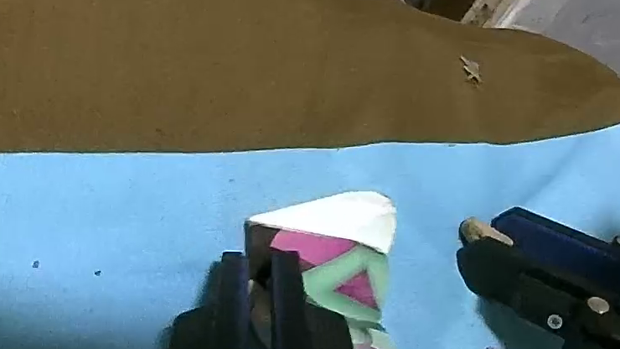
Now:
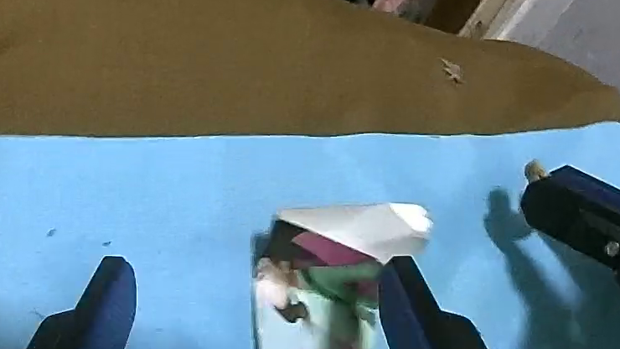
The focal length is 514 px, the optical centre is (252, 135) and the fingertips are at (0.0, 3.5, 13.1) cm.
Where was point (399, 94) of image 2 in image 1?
[413, 96]
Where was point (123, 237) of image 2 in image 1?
[113, 266]
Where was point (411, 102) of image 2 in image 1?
[426, 106]
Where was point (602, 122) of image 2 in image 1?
out of view
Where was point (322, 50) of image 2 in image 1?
[329, 48]
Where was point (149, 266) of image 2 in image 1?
[141, 297]
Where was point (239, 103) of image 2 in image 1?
[238, 109]
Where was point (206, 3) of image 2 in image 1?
out of view
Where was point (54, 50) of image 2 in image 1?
[34, 51]
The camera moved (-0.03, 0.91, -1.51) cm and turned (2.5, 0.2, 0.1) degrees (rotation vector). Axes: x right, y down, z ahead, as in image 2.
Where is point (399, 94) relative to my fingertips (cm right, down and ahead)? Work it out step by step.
Match in image 1: (413, 96)
Lens distortion: small
Without the rotation = (413, 96) rotated by (-2.5, -0.2, -0.1) degrees = (411, 118)
Shift in y = 118 - 94 = 24 px
Pixels from centre = 118 - 135 = -17 px
Depth = (focal length × move down - pixels from centre × move ahead) / shift = (514 × 0.91 - (-17) × (-1.51)) / 24 = (467.74 - 25.67) / 24 = 442.07 / 24 = 18.4 cm
Right of the camera = (x - centre x) × depth / focal length = (399 - 252) × 18.4 / 514 = 5.3 cm
Down from the camera = (y - centre y) × depth / focal length = (94 - 135) × 18.4 / 514 = -1.5 cm
Offset = (right, down, depth) - fingertips = (5.3, -1.5, 18.4) - (0.0, 3.5, 13.1) = (5.3, -5.0, 5.3) cm
Would closing now pinch that exact spot? no
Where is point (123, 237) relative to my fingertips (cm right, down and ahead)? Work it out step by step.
Match in image 1: (113, 266)
Lens distortion: small
Without the rotation = (113, 266) rotated by (-2.5, -0.2, -0.1) degrees = (110, 291)
Shift in y = 291 - 237 = 54 px
Pixels from centre = 291 - 135 = 156 px
Depth = (focal length × move down - pixels from centre × move ahead) / shift = (514 × 0.91 - 156 × (-1.51)) / 54 = (467.74 - (-235.56)) / 54 = 703.3 / 54 = 13.0 cm
Right of the camera ≈ -3.4 cm
Down from the camera ≈ 2.7 cm
Offset = (right, down, depth) - fingertips = (-3.4, 2.7, 13.0) - (0.0, 3.5, 13.1) = (-3.4, -0.8, -0.1) cm
Would closing now pinch that exact spot? maybe
